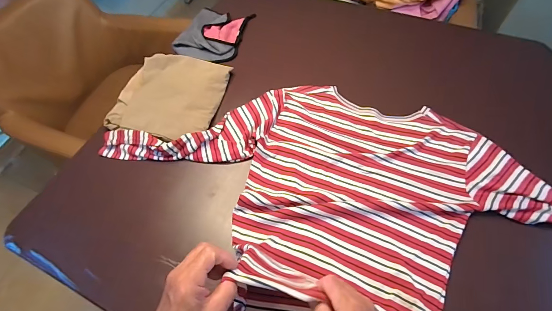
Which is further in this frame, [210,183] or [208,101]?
[208,101]

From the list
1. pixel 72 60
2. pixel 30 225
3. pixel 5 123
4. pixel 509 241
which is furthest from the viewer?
pixel 72 60

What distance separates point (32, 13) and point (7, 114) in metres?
0.375

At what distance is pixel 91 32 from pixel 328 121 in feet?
3.731

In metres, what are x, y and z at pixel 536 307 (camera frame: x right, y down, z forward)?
(0.423, 0.247, 0.479)

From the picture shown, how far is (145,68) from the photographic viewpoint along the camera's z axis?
2.481 feet

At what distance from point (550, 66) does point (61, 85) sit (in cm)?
157.8

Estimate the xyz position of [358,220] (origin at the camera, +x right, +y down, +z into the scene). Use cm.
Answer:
(15.2, 11.9, 53.9)

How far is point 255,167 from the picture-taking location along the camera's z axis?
0.617 meters

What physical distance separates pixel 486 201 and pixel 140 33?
125.1 centimetres

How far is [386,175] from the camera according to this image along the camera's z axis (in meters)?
0.585

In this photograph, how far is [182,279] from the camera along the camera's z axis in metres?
0.346

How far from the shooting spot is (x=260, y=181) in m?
0.598

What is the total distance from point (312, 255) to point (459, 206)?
0.287m

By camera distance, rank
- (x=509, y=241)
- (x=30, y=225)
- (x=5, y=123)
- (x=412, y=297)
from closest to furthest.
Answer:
(x=412, y=297), (x=509, y=241), (x=30, y=225), (x=5, y=123)

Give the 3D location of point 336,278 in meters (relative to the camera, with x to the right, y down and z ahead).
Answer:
(0.084, 0.171, 0.407)

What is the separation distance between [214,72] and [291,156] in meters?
0.303

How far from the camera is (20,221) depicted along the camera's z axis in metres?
0.574

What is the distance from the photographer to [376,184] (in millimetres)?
574

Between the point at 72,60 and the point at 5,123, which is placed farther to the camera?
the point at 72,60

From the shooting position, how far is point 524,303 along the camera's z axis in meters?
0.487

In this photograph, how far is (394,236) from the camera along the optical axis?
52.4cm

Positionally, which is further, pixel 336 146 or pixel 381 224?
pixel 336 146
